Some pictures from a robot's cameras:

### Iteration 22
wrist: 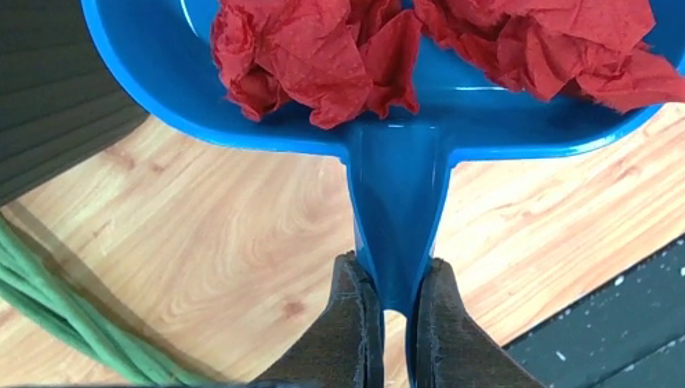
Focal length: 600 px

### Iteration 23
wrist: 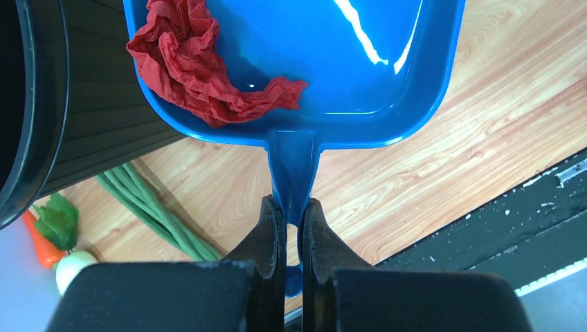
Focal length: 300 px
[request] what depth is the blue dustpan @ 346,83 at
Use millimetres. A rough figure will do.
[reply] 129 millimeters
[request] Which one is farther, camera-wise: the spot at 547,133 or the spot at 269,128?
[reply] the spot at 547,133
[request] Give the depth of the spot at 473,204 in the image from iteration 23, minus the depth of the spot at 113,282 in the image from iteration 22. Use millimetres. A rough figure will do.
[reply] -113 millimeters
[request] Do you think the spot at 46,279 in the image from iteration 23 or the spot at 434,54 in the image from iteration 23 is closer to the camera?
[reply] the spot at 434,54 in the image from iteration 23
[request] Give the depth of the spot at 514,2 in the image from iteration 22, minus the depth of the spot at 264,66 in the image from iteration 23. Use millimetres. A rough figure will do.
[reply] -33 millimeters
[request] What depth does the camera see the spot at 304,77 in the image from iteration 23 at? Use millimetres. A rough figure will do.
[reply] 128 millimeters
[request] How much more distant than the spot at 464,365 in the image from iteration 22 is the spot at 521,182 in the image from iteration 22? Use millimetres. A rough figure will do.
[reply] 312 millimeters
